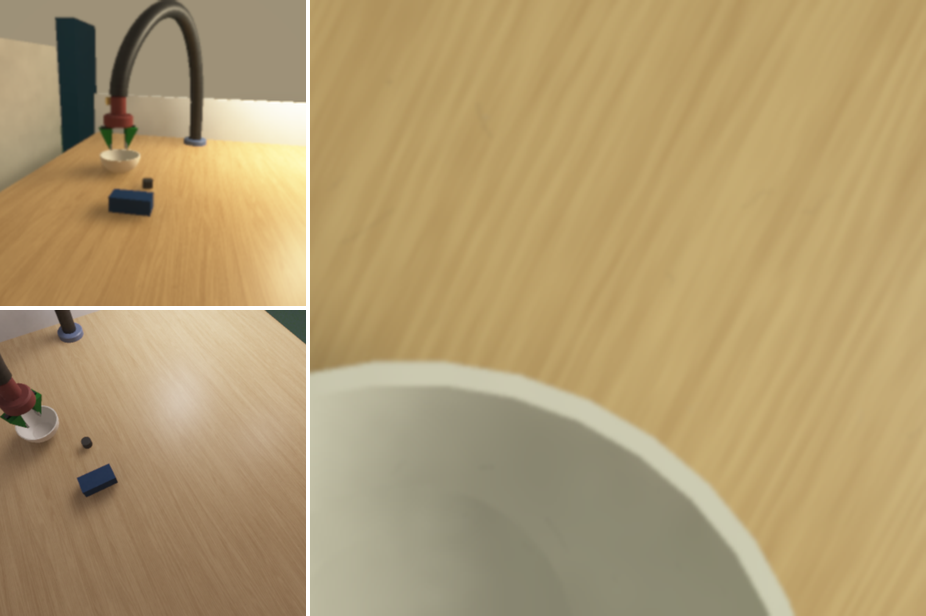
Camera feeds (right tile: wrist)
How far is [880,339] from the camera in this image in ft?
0.62

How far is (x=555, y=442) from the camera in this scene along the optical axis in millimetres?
151

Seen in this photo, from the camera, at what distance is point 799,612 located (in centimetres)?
18.8

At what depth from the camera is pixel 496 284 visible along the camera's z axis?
0.17 m

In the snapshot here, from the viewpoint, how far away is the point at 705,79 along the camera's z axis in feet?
0.59

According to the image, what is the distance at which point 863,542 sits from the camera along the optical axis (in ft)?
0.62
